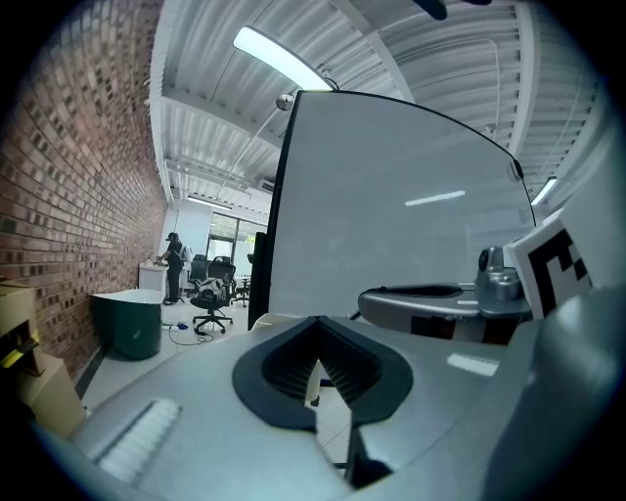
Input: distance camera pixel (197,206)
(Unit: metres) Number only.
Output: 3.37
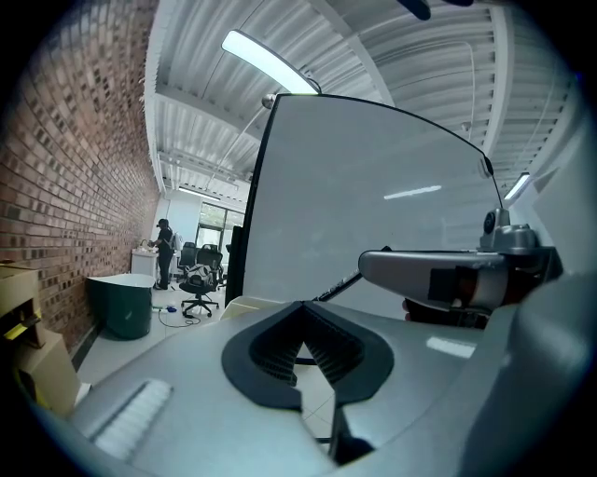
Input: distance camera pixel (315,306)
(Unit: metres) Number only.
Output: 0.09
